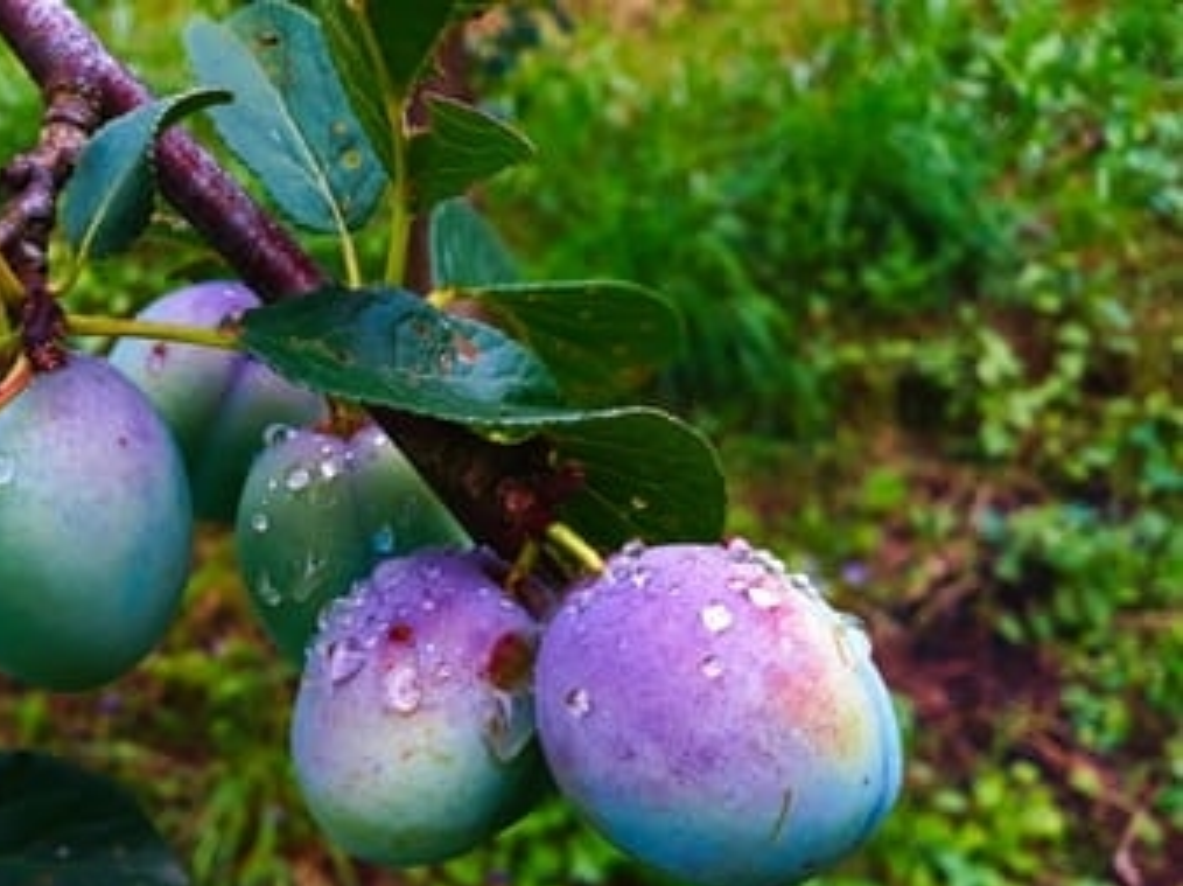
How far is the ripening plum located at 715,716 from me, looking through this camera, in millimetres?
I'd say 308 mm.
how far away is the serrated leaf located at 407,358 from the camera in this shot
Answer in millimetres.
Close to 310 mm.
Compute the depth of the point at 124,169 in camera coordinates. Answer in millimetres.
Somewhere near 303 mm.
